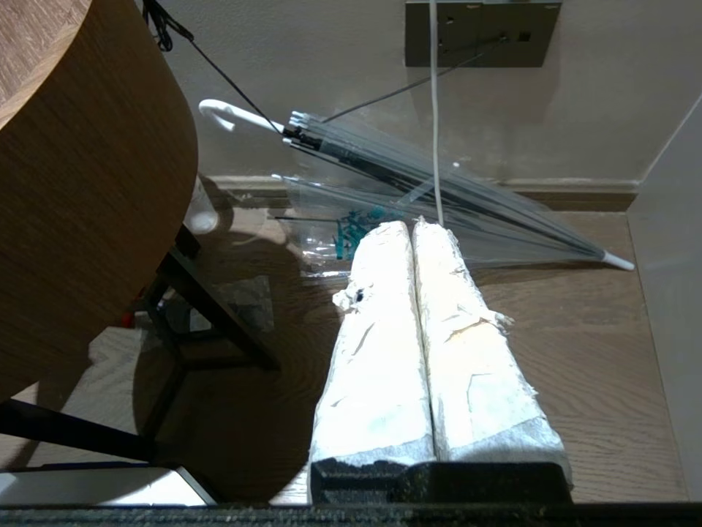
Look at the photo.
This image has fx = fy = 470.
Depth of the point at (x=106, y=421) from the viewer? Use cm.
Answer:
75.9cm
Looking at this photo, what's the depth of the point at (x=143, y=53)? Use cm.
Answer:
32.6cm
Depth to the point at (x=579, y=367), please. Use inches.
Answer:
28.3in
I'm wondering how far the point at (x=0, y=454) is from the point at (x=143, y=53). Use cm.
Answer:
73.3cm
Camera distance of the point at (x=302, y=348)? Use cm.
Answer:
77.3cm
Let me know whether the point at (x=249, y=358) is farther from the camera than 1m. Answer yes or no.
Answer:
No
